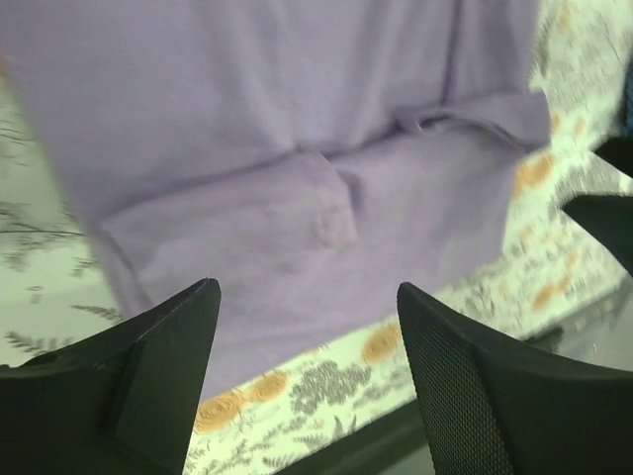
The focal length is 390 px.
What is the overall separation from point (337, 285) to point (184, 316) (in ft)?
0.555

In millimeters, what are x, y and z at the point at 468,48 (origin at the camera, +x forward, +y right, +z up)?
(233, 97, 116)

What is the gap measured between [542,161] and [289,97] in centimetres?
25.4

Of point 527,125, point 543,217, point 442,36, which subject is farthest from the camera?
point 543,217

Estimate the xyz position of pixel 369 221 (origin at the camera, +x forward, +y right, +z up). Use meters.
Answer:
(0.251, 0.039, 0.013)

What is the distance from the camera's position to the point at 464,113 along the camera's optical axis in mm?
230

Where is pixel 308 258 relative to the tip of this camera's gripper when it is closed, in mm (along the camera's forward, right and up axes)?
(94, 1, 7)

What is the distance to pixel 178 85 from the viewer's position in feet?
0.537

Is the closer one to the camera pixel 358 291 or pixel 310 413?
pixel 358 291

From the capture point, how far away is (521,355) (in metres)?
0.076

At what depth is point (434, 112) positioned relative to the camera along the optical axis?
8.98 inches

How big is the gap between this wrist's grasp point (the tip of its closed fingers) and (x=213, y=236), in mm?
68

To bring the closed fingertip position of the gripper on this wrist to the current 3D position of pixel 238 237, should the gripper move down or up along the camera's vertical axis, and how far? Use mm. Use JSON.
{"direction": "up", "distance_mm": 20}

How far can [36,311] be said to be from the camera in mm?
177

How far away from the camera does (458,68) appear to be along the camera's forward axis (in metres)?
0.235

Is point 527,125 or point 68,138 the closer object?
point 68,138

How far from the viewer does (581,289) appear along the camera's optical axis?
1.725ft

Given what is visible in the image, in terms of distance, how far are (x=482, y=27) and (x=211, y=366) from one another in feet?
0.847

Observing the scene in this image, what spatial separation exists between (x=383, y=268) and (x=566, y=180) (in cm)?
22.1

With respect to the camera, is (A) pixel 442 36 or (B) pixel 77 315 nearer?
(B) pixel 77 315

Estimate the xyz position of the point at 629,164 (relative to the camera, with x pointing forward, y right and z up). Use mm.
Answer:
(203, 170, 40)

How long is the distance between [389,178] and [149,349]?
170mm

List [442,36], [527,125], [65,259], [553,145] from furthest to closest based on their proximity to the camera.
[553,145] > [527,125] > [442,36] > [65,259]

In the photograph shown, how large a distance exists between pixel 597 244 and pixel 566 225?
11.4 centimetres

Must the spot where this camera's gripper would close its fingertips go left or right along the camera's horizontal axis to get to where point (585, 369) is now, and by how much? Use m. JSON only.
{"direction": "right", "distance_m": 0.049}

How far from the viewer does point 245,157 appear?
0.194 m

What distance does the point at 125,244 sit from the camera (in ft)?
0.597
